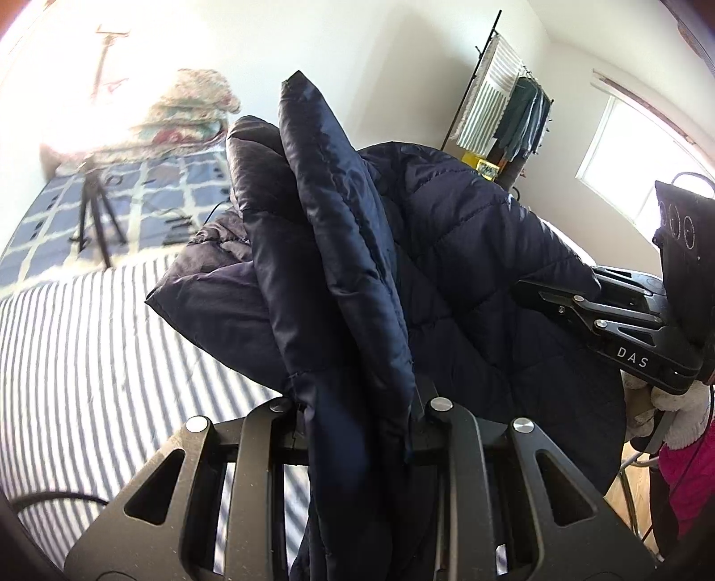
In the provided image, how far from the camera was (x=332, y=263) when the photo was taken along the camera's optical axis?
8.3 cm

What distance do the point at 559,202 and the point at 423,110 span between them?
6.074 feet

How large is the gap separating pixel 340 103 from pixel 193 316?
1761 mm

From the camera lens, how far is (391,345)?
0.080 m

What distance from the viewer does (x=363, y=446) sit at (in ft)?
0.243

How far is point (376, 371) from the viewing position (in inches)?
3.10

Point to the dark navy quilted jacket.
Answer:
(469, 250)

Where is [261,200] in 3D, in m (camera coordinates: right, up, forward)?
(-0.036, 0.030, 0.092)

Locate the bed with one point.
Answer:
(90, 358)

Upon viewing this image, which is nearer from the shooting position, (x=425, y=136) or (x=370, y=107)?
(x=370, y=107)

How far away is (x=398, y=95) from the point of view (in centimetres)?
158.9

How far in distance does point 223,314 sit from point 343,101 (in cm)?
177.1

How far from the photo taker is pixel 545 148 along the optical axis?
2242 mm

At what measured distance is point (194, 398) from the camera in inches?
9.44

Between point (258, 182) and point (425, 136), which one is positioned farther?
point (425, 136)

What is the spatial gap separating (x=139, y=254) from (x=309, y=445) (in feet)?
1.733

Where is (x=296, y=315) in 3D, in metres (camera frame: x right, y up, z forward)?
(-0.019, -0.010, 0.082)

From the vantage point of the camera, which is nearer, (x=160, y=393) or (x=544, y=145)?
(x=160, y=393)

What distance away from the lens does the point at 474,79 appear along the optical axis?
1357 millimetres

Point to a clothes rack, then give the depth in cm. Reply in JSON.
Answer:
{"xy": [505, 111], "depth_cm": 162.7}
